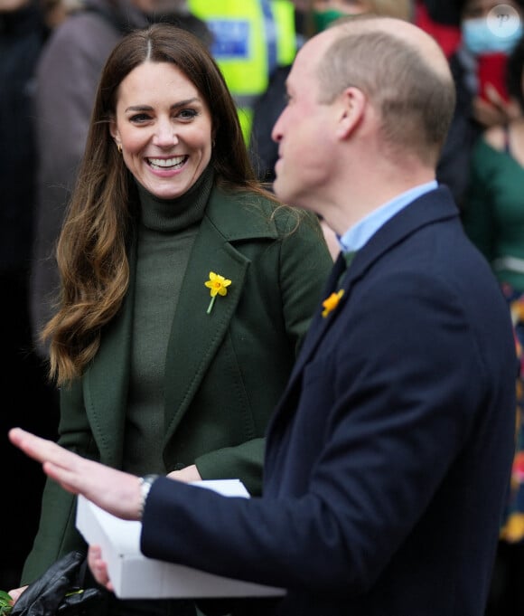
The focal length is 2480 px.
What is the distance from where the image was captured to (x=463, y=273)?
13.6ft

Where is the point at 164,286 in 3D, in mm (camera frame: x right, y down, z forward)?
(-259, -58, 6609)

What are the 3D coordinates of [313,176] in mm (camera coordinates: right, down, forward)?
(94, -236, 4480)

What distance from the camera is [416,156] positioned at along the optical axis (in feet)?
14.3

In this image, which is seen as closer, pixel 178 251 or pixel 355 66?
pixel 355 66

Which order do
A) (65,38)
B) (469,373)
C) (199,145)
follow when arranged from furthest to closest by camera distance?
(65,38) → (199,145) → (469,373)

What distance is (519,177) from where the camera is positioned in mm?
10570

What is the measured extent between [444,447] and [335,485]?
19 cm

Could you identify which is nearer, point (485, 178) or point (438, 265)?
point (438, 265)

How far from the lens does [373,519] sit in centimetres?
395

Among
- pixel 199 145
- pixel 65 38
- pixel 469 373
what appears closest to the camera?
pixel 469 373

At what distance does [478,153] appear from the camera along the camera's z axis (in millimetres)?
10867

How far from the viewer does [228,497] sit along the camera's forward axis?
4211mm

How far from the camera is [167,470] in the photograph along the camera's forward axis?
6.37 meters

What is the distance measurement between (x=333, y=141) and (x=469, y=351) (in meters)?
0.56

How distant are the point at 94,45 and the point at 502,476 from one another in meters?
6.05

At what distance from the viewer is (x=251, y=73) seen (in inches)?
407

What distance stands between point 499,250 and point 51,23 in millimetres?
2977

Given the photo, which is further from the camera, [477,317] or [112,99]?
[112,99]

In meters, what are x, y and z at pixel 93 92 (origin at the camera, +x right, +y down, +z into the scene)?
(-0.69, -0.88, 10.20)

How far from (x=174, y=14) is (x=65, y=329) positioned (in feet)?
12.0

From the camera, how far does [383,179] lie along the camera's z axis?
172 inches

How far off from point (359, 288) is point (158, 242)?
8.26 ft
